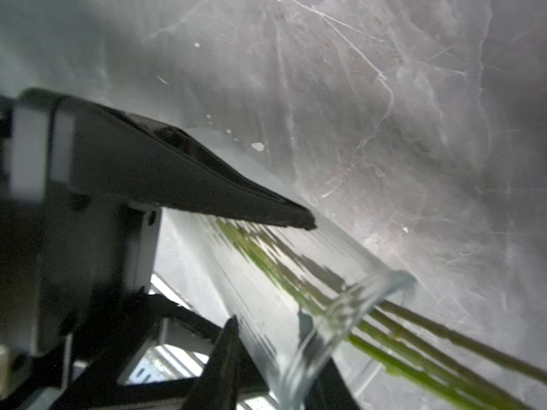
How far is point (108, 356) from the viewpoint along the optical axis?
89mm

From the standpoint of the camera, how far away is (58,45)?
0.250 metres

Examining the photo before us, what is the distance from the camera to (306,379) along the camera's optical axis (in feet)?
0.210

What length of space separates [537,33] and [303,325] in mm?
327

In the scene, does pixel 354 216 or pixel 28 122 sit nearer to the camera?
pixel 28 122

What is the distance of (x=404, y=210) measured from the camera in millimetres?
244

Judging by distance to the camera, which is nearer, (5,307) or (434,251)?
(5,307)

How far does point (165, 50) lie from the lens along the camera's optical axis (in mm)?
241

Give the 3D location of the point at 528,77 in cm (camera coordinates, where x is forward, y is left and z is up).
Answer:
(21.8, -23.9, 11.3)

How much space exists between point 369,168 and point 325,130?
0.058 metres

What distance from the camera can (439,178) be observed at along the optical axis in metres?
0.237

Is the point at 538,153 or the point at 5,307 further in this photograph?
the point at 538,153

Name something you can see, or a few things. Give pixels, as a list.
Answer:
- clear ribbed glass vase (298, 284)

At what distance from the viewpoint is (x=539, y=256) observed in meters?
0.240

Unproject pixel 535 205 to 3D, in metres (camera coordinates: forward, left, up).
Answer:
(0.233, -0.259, 0.000)

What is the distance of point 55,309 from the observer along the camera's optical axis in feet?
0.225

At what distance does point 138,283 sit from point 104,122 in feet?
0.290

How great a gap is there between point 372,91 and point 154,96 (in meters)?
0.231
